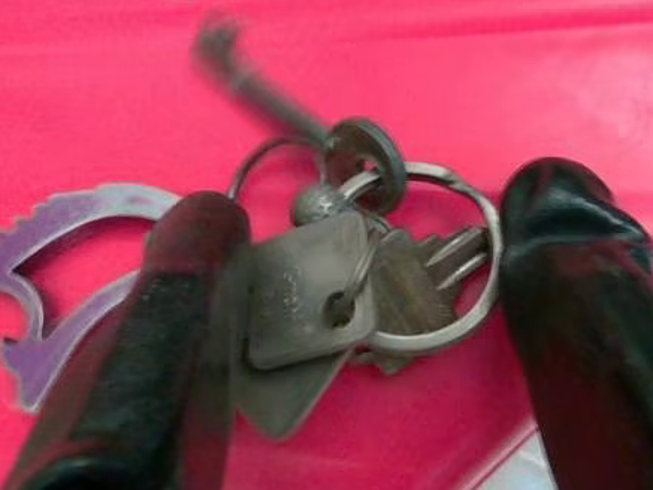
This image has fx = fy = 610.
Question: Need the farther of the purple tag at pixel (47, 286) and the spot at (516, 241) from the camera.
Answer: the purple tag at pixel (47, 286)

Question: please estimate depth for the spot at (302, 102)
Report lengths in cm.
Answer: roughly 12.4 cm

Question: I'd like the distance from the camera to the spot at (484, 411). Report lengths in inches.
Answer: roughly 4.0 in

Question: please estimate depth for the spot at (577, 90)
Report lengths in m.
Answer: roughly 0.112 m

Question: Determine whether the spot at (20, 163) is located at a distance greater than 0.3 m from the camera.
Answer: no

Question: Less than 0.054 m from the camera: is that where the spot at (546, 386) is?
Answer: no

